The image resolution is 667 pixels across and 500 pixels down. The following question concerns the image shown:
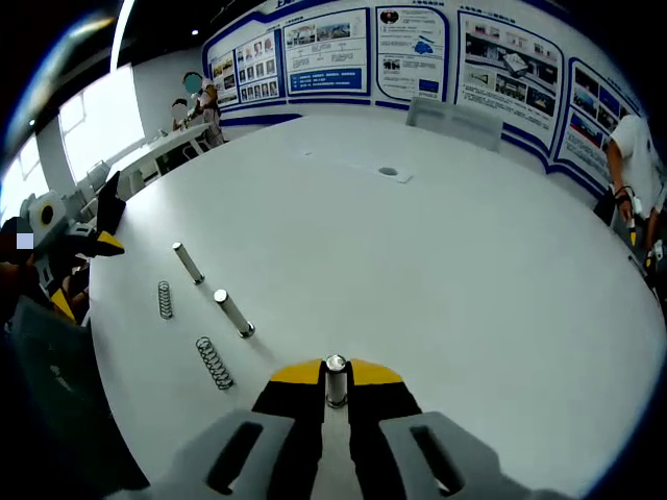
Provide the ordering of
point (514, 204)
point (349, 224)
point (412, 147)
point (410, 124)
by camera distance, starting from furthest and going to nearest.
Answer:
point (410, 124) > point (412, 147) > point (514, 204) > point (349, 224)

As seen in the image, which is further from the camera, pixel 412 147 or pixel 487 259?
pixel 412 147

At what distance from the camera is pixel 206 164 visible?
1.776 feet

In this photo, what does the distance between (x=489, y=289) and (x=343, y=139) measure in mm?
580

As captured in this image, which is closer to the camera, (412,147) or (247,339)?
(247,339)

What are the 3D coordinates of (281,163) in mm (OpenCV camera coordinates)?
(-131, -221, 471)

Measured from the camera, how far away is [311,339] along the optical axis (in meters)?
0.181

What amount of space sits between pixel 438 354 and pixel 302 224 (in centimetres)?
22.8

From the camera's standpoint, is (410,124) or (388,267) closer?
(388,267)

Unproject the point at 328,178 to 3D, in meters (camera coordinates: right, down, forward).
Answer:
(-0.017, -0.149, 0.397)

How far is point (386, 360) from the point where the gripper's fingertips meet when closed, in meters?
0.058

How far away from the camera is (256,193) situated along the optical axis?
36.9 centimetres

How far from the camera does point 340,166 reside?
43.9 centimetres

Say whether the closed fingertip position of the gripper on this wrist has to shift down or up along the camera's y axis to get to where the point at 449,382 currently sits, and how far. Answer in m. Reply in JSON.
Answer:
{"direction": "down", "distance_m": 0.042}

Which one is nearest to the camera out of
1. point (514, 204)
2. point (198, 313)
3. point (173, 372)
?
point (173, 372)

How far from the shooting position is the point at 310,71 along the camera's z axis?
1831 mm

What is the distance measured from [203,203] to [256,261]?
0.749 ft

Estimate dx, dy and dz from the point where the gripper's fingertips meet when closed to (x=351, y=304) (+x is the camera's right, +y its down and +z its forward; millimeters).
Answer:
(9, -17, 80)

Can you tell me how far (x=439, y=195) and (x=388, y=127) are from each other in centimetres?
56.2

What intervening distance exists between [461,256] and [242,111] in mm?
3964

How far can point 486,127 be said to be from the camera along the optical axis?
2.015ft

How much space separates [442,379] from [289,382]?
0.136 meters

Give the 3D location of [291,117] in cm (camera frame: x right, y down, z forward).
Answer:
(-61.4, -185.2, 243.5)

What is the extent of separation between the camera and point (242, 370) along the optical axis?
0.158 metres

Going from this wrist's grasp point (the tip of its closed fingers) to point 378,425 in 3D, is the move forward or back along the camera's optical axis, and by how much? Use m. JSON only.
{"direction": "back", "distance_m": 0.072}

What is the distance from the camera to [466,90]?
117.8 cm

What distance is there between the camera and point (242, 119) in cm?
294.5
